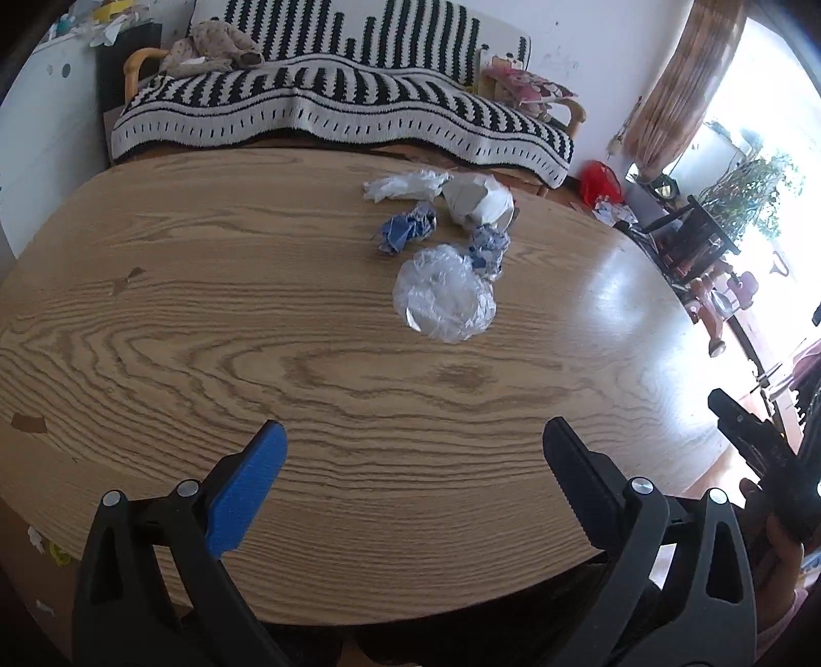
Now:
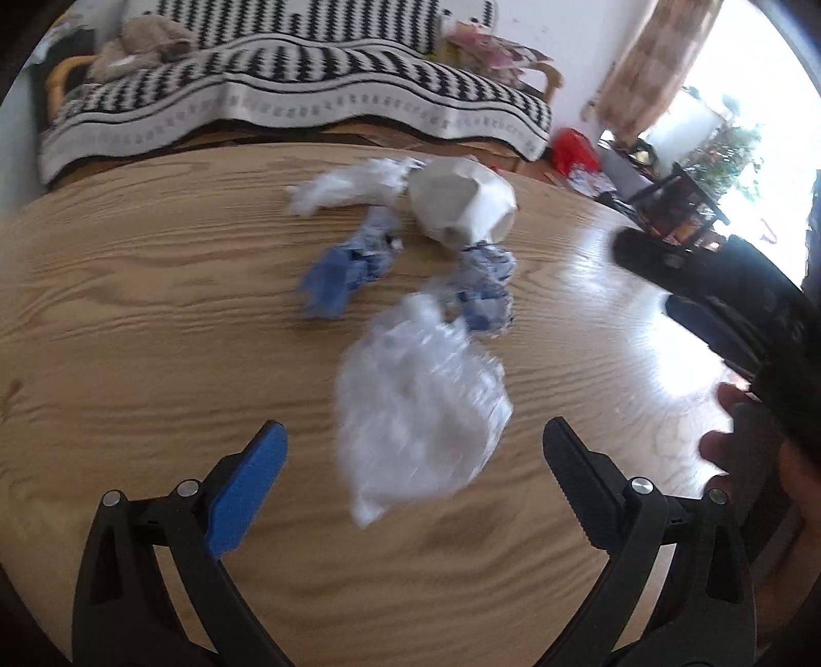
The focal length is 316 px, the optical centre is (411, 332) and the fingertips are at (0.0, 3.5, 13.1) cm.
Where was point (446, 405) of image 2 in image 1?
[455, 286]
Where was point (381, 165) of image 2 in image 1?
[427, 175]
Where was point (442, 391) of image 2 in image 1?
[453, 280]
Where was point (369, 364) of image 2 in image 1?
[416, 265]
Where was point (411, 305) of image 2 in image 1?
[441, 246]
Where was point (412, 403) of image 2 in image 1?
[437, 283]
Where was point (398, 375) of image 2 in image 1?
[429, 272]
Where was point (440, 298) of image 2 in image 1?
[458, 248]
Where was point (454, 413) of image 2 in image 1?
[459, 291]
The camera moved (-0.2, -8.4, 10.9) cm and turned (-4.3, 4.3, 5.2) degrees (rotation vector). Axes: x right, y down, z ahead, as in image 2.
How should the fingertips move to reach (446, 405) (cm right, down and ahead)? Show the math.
In image 1: (455, 286)
Lens distortion: small
Without the rotation = (455, 286) rotated by (4.3, -4.3, -5.2) degrees = (426, 259)
Shift in y = 259 - 405 = -146 px
Pixels from centre = 259 - 332 = -73 px
Depth = (focal length × move down - pixels from centre × move ahead) / shift = (316 × (-8.4) - (-73) × 10.9) / (-146) = (-2654.4 - (-795.7)) / (-146) = -1858.7 / (-146) = 12.7 cm
Right of the camera = (x - centre x) × depth / focal length = (446 - 411) × 12.7 / 316 = 1.4 cm
Down from the camera = (y - centre y) × depth / focal length = (405 - 332) × 12.7 / 316 = 2.9 cm
Offset = (right, down, depth) - fingertips = (1.4, 2.9, 12.7) - (0.0, 3.5, 13.1) = (1.4, -0.6, -0.4) cm
Between the fingers? yes
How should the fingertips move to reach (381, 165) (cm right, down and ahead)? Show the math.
In image 1: (427, 175)
Lens distortion: too large to triangulate
Depth by eye ≈ 23.0 cm
Right of the camera ≈ -2.5 cm
Down from the camera ≈ -13.5 cm
Offset = (right, down, depth) - fingertips = (-2.5, -13.5, 23.0) - (0.0, 3.5, 13.1) = (-2.5, -17.0, 9.9) cm
Between the fingers? no
